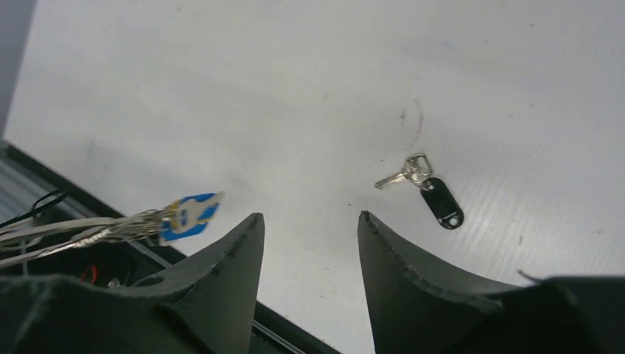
### From which side should air be blown at the silver key @ column 415, row 172 to move it toward the photo's middle, right or left?
Right

### Taking x to grow rightward, would the offset dx = x_object - x_centre for the black key tag @ column 441, row 202 be positive or negative?
Positive

### Panning which way, left or right, would be a mistake if you want the silver key @ column 415, row 172 centred in the shot?
Left

